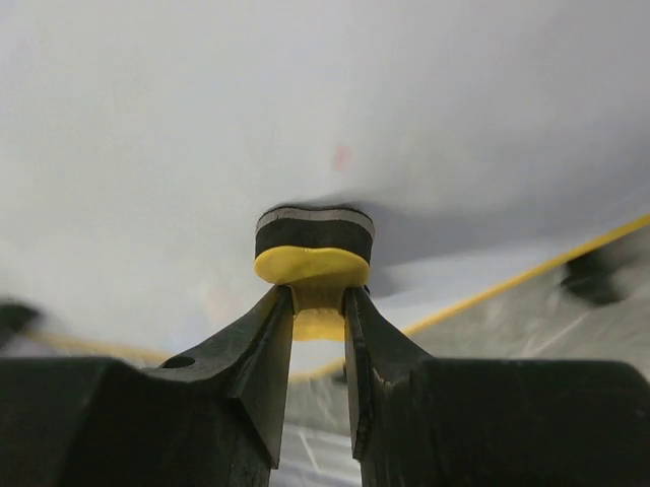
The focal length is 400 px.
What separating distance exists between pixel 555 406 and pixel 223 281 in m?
0.16

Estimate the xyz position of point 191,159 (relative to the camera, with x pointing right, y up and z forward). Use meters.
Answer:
(-0.044, 0.026, 0.125)

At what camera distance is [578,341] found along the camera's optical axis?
0.20m

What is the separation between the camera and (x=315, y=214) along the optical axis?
12.7 cm

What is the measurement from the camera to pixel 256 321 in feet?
0.34

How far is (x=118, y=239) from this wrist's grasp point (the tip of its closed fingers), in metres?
0.09

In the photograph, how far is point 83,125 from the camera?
0.11 m

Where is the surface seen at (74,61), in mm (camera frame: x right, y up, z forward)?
(-63, 44, 97)

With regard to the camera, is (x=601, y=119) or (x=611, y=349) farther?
(x=611, y=349)

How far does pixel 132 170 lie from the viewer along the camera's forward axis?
129 mm

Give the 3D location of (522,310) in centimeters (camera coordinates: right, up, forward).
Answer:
(10.0, -3.7, 21.0)

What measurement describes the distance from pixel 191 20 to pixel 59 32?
0.03 meters

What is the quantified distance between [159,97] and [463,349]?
0.21 meters

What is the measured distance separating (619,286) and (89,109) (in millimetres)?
219

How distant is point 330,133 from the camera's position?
4.56 inches

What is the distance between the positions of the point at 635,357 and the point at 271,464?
0.611 feet

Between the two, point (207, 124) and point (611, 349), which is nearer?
point (207, 124)

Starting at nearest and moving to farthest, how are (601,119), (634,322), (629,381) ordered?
(629,381) < (601,119) < (634,322)

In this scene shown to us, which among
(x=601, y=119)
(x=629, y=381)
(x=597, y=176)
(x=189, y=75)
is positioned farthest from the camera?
(x=597, y=176)

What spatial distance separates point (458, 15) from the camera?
0.09 metres

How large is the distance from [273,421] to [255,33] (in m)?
0.09

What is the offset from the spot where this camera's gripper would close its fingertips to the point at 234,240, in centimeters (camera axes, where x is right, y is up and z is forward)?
(-3.3, 1.9, 0.6)

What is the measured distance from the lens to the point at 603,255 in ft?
0.58

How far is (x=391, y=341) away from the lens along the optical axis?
9.0cm

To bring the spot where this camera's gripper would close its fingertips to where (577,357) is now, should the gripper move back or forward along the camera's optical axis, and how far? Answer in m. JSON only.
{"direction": "forward", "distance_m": 0.057}

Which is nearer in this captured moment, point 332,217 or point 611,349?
point 332,217

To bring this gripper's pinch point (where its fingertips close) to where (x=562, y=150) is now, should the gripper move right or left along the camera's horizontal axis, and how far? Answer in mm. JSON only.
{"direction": "right", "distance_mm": 80}
